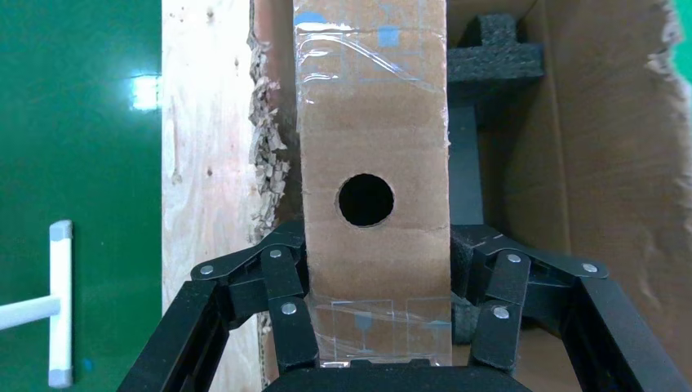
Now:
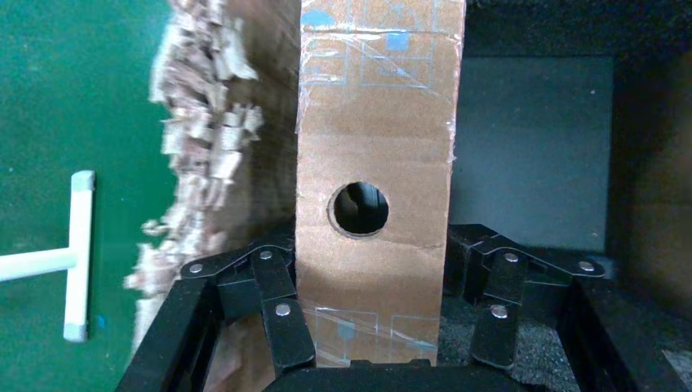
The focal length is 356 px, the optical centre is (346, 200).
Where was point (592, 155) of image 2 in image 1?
[468, 172]
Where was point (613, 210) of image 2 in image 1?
[485, 205]
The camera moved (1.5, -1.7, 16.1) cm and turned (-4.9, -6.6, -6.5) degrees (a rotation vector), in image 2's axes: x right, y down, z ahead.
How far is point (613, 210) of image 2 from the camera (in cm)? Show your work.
In image 1: (485, 205)
Lens distortion: small
Corrected for the turn = (485, 205) rotated by (4.9, 6.6, 6.5) degrees = (535, 193)
Disparity in x = 535 - 613 = -78 px
Pixels from centre = 535 - 346 = 189 px
Depth = (focal length * move right - pixels from centre * move ahead) / disparity = (356 * 1.5 - 189 * 16.1) / (-78) = (534 - 3042.9) / (-78) = -2508.9 / (-78) = 32.2 cm
